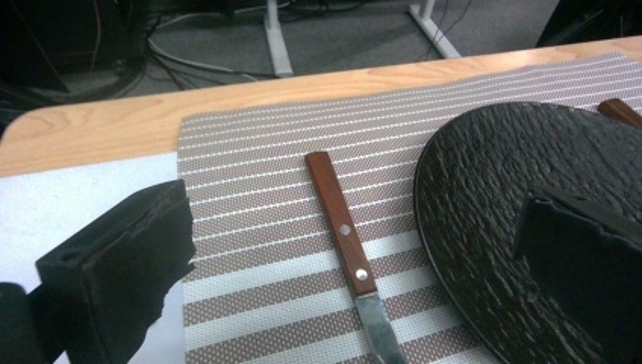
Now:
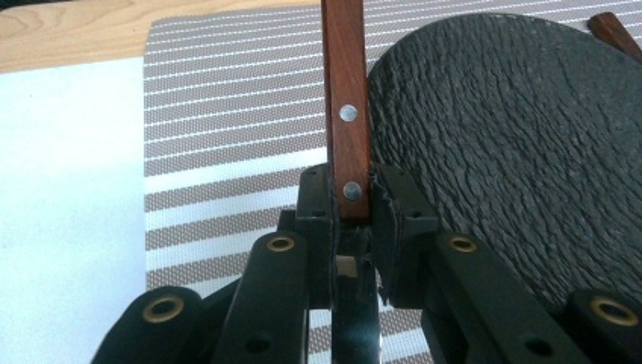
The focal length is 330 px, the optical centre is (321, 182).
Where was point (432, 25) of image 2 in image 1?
[466, 114]
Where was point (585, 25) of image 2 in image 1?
[596, 109]
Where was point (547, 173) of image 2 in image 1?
hidden
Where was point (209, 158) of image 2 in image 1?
[255, 257]
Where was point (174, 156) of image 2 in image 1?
[216, 257]
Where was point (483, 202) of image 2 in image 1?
hidden
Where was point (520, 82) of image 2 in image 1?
[559, 164]
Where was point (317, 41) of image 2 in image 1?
[351, 132]
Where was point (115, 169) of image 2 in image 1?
hidden
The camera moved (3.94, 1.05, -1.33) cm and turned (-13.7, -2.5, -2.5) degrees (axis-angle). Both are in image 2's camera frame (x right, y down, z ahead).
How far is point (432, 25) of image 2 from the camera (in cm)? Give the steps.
In image 1: (466, 114)
Lens distortion: small
Corrected for the turn = (466, 114) rotated by (13.7, 2.5, 2.5) degrees = (501, 31)
Shift in x = 501 - 432 = 69 px
Pixels from centre = 501 - 321 = 180 px
Depth = (focal length * move right - pixels from centre * move ahead) / shift = (330 * 3.94 - 180 * (-1.33)) / 69 = (1300.2 - (-239.4)) / 69 = 1539.6 / 69 = 22.3 cm
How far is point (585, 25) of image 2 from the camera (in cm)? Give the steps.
In image 1: (596, 109)
Lens distortion: small
Corrected for the turn = (596, 109) rotated by (13.7, 2.5, 2.5) degrees = (652, 29)
Shift in x = 652 - 585 = 67 px
Pixels from centre = 652 - 321 = 331 px
Depth = (focal length * move right - pixels from centre * move ahead) / shift = (330 * 3.94 - 331 * (-1.33)) / 67 = (1300.2 - (-440.23)) / 67 = 1740.43 / 67 = 26.0 cm
